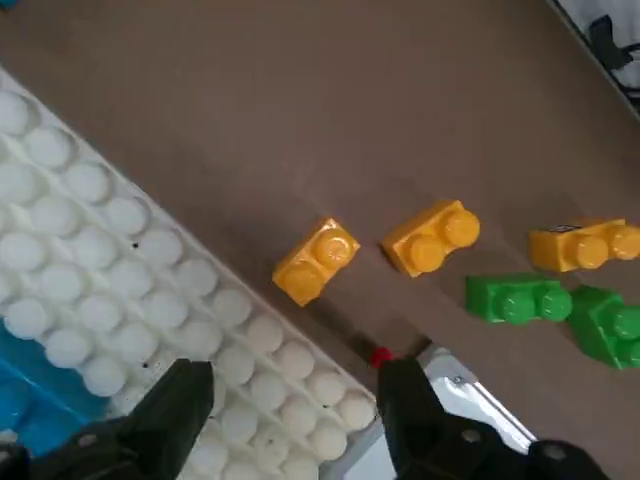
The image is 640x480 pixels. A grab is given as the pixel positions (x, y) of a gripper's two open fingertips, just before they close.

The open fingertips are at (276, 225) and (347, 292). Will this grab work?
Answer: Yes

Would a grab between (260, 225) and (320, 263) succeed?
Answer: No

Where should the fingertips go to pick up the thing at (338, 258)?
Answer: [[288, 236], [337, 281]]

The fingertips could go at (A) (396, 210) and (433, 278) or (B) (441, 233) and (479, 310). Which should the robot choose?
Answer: A

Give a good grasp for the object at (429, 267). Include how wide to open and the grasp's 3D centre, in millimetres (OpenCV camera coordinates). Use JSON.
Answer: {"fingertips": [[411, 209], [444, 263]], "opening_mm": 52, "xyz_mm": [82, -6, 302]}

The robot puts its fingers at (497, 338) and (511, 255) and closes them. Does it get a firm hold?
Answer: Yes

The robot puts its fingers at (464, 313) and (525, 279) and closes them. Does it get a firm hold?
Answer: No

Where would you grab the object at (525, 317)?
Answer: [[513, 250], [518, 338]]

